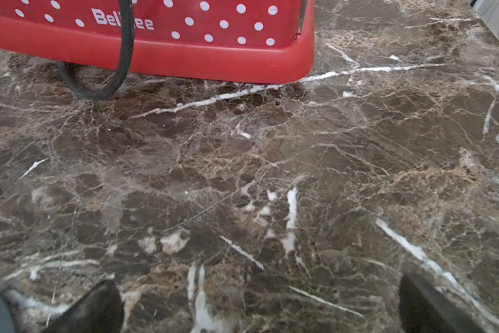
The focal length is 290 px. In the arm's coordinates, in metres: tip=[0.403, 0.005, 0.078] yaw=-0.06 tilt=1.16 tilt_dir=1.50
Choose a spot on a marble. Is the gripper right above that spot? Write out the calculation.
Marble: pixel (254, 206)
Spot straight below the gripper: (255, 324)
Error right in the image ≈ -0.003 m
Error up in the image ≈ 0.060 m
Image right, in the arm's axes = (cos(yaw), sin(yaw)) = (cos(-0.06), sin(-0.06)) = (0.998, -0.060)
Image up, in the arm's axes = (-sin(yaw), cos(yaw)) = (0.060, 0.998)
Move = error right * image right + error up * image up = -0.003 * (0.998, -0.060) + 0.060 * (0.060, 0.998) = (0.001, 0.060) m
Goal = tip + move = (0.403, 0.005) + (0.001, 0.060) = (0.404, 0.065) m
Distance to move = sqrt(0.001^2 + 0.060^2) = 0.060 m
Lined up (within 0.02 m)? 0.060 >= 0.02, so no
